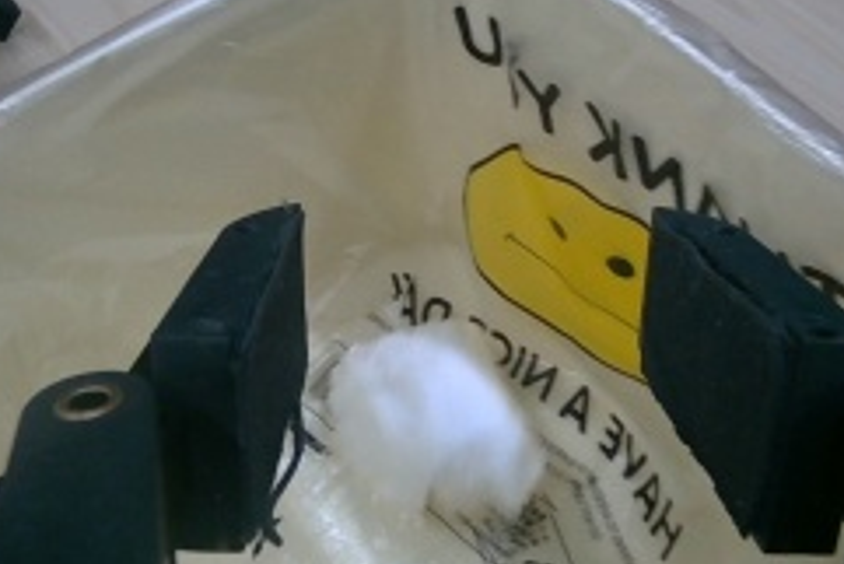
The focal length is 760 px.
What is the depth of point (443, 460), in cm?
23.4
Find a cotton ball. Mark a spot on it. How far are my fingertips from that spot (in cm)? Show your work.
Where the fingertips would meet: at (468, 257), depth ≈ 11.2 cm
Cotton ball: at (439, 422), depth ≈ 23.7 cm
Ahead = object depth − fingertip depth = 23.7 − 11.2 = 12.5 cm
Right of the fingertips ≈ 0.1 cm
Down from the fingertips ≈ 5.9 cm
Distance = √(ahead² + right² + down²) = √(12.5² + 0.1² + 5.9²) = 13.8 cm
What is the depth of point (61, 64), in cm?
14.8
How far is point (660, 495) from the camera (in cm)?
22.4
